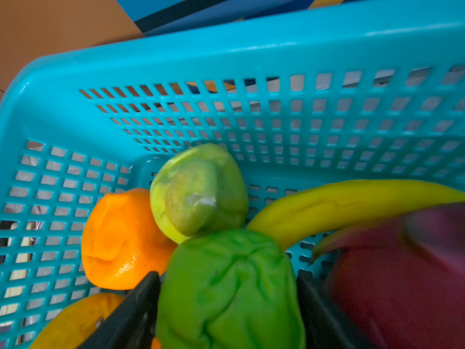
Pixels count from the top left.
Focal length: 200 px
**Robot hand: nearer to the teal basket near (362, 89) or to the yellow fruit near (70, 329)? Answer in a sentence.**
Comparing the teal basket with the yellow fruit near (70, 329), the fingertips are nearer to the teal basket.

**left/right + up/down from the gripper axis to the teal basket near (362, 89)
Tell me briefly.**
It's 6.1 cm right and 7.8 cm up.

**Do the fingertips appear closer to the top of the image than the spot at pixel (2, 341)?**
Yes.

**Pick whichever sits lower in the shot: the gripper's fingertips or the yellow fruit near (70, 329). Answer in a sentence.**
In the shot, the yellow fruit near (70, 329) appears lower than the gripper's fingertips.

